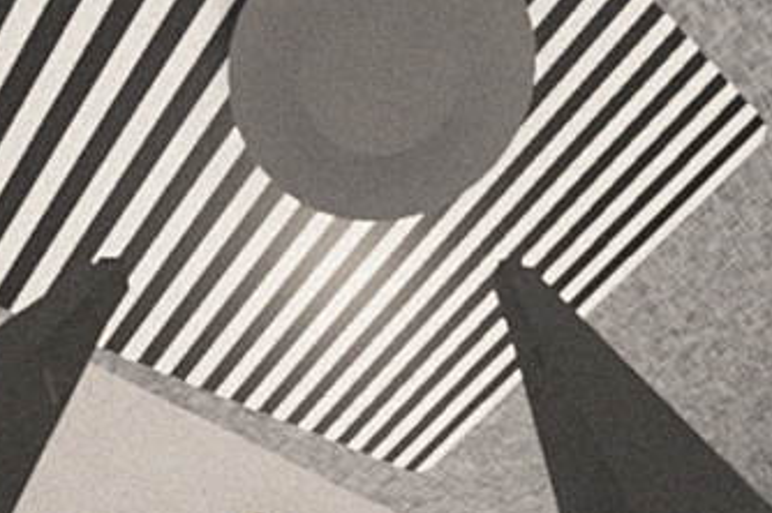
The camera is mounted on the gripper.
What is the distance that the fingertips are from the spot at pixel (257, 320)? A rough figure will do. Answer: 263 mm.
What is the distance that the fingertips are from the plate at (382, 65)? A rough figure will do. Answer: 203 mm.
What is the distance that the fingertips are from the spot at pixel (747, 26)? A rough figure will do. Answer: 337 mm.
